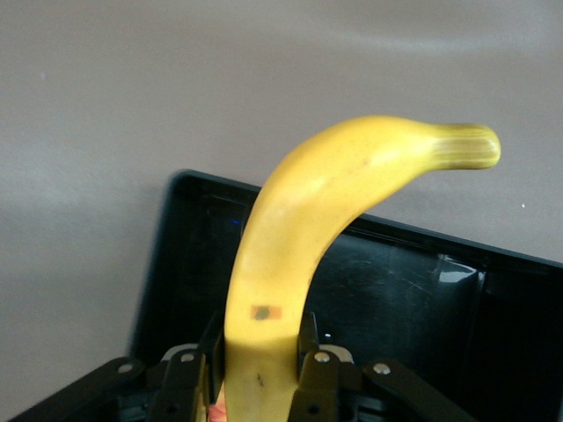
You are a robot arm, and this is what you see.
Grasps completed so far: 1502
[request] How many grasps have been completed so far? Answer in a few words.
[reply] 1502 grasps
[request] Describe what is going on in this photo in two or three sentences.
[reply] A yellow banana is held upright between the black jaws of a gripper, with its stem end curving to the right. Behind it is a shiny black tray-like container on a plain grey surface.
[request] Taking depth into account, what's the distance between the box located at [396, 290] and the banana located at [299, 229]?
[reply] 24.6 centimetres.
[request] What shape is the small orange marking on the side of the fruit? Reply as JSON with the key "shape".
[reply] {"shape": "rectangle"}
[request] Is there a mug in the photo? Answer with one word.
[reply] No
